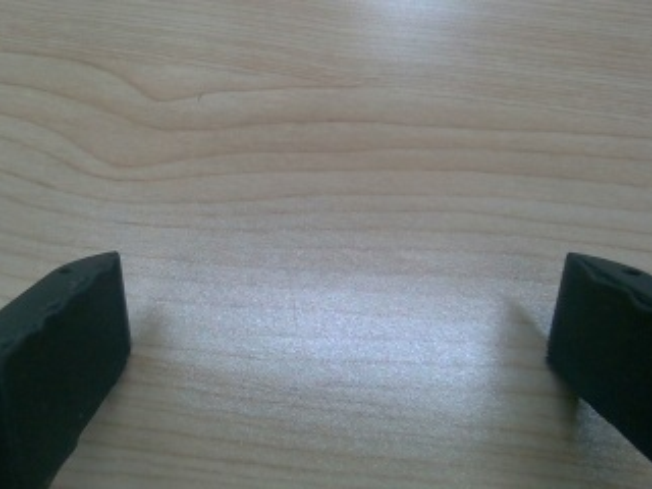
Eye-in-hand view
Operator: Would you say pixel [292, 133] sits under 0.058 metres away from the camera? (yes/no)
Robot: No
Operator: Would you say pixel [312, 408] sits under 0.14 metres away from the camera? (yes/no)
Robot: Yes
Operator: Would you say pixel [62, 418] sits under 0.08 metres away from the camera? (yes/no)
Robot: Yes
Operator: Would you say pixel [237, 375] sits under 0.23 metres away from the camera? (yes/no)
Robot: Yes
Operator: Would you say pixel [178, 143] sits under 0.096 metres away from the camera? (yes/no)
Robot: No
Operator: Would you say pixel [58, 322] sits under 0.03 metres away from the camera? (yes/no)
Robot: No
